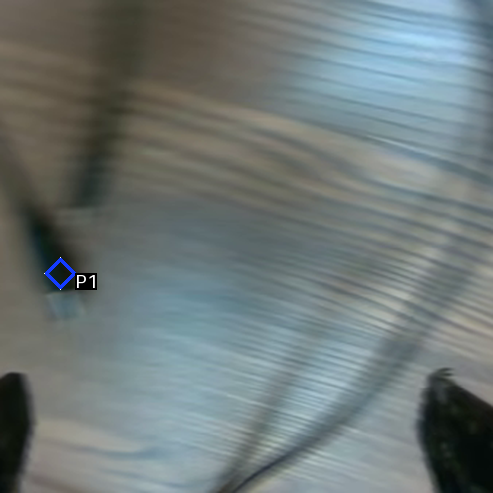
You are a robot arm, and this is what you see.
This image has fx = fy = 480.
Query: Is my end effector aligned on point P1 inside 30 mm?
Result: no
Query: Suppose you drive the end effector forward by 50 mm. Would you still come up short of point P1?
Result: yes
